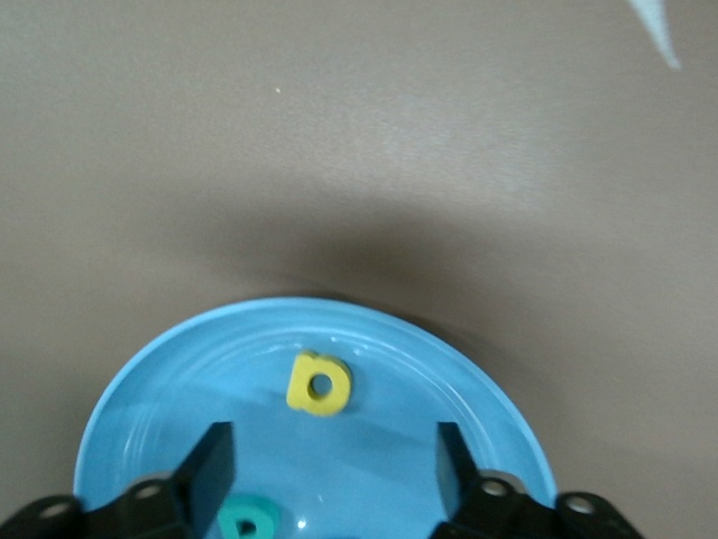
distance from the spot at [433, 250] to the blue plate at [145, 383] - 13 centimeters
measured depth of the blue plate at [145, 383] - 17 centimeters
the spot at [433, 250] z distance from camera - 17 centimeters
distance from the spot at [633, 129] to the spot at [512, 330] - 9 centimeters
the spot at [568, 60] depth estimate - 16 centimeters
